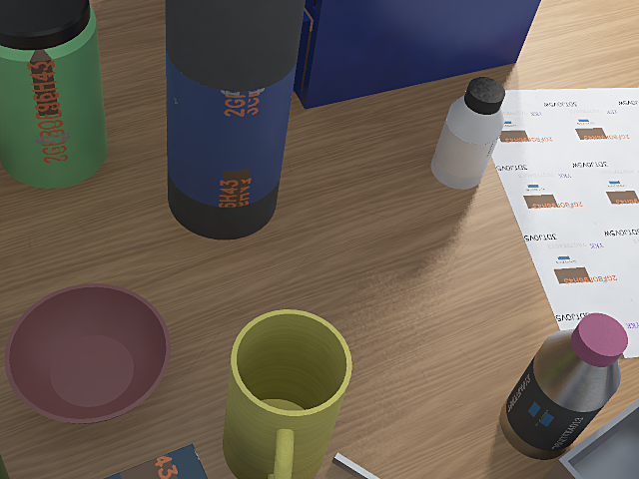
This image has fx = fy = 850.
The point at (182, 116) from the point at (528, 377), distance?
A. 28.7 cm
B. 110.2 cm
C. 56.3 cm
D. 216.0 cm
A. 28.7 cm
Determine whether the bowl seen at (87, 353) is positioned at a distance of less than 100 cm from the camera.
A. No
B. Yes
B. Yes
depth from camera for the bottle seen at (469, 135)
A. 68.3 cm
B. 108.4 cm
A. 68.3 cm
need distance the bottle seen at (469, 135) to the bowl seen at (87, 353)
A. 18.3 cm
B. 62.4 cm
C. 33.8 cm
D. 9.9 cm
C. 33.8 cm
Measure the straight-line distance from the point at (319, 299) to the point at (114, 401).
A. 16.9 cm
B. 25.9 cm
A. 16.9 cm
